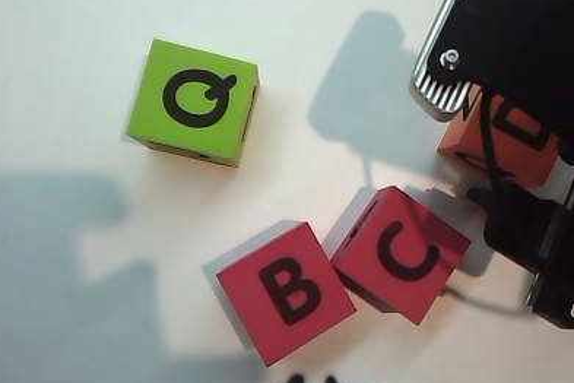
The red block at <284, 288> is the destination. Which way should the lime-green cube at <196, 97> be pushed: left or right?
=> right
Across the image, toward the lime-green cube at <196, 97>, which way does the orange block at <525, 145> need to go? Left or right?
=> left
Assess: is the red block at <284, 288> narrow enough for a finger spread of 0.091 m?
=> Yes.
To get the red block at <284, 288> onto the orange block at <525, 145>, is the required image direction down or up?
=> up
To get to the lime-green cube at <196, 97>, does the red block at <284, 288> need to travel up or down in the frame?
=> up
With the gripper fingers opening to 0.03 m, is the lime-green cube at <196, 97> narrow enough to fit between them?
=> No.
